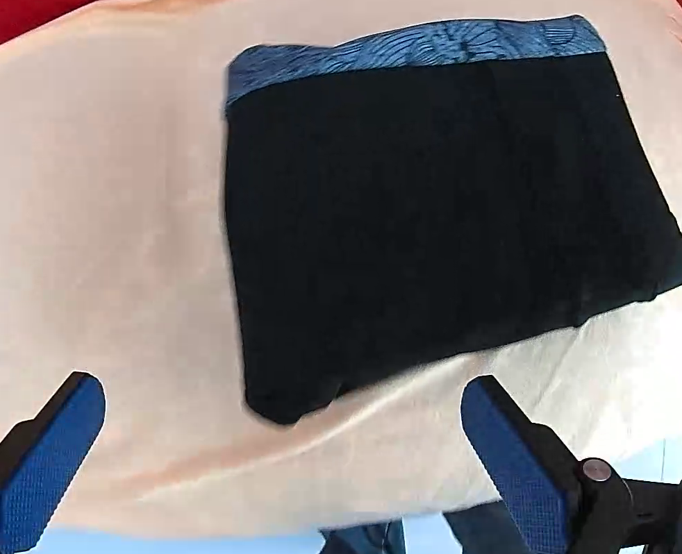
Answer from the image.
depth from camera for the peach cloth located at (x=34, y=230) 11.1 in
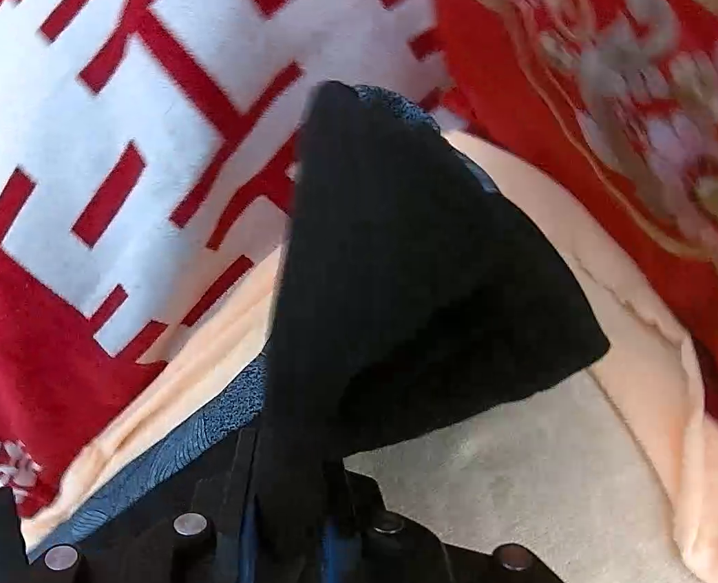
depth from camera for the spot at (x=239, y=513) 2.9 in
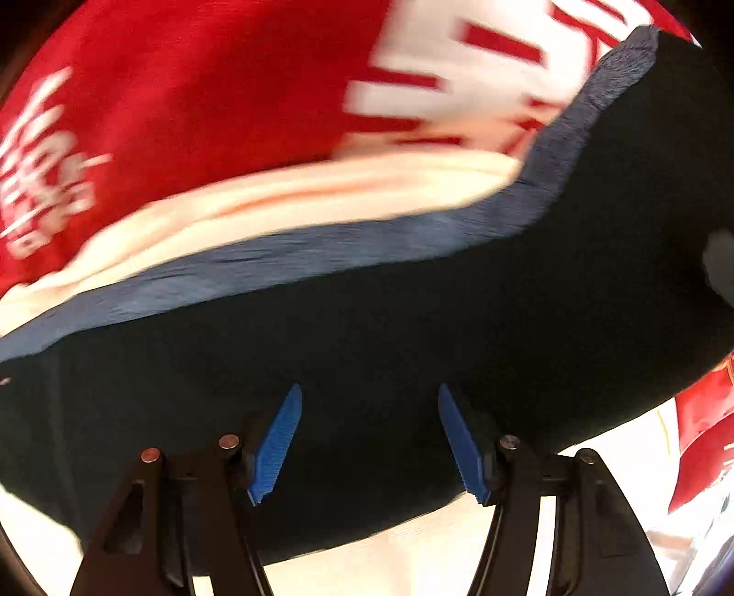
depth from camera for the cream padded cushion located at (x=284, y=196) 7.3 in
